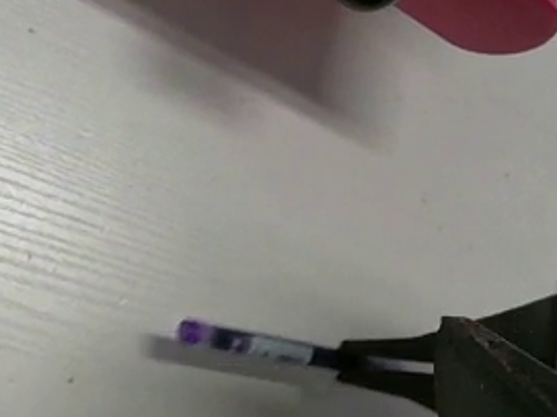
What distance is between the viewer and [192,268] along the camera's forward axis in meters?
0.331

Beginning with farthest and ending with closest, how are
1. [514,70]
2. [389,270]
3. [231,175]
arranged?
[514,70] > [389,270] > [231,175]

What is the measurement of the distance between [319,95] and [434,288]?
11.6cm

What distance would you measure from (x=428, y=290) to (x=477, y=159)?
3.32 inches

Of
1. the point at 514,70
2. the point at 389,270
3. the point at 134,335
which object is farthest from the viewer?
the point at 514,70

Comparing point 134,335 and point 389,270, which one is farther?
point 389,270

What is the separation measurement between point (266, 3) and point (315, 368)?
0.168 meters

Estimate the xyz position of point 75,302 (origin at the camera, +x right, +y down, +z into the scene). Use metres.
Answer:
(-0.076, 0.036, 0.299)

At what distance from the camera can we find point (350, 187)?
1.280ft

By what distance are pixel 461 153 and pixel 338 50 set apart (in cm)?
9.5

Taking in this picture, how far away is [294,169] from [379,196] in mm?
53

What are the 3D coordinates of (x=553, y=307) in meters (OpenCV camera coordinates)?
(0.087, 0.032, 0.259)

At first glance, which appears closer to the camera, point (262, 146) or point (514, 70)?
point (262, 146)

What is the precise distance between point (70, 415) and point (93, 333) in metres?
0.031

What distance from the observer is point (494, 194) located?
454mm

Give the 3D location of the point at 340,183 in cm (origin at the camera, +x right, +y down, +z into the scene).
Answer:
(2.9, -1.1, 38.7)

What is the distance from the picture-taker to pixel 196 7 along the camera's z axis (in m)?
0.349

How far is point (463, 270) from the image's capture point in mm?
430

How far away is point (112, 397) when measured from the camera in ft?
0.991

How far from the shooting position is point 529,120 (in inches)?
19.01

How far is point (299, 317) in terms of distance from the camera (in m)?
0.361

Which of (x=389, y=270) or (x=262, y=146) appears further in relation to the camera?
(x=389, y=270)

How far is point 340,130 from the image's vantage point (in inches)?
15.40
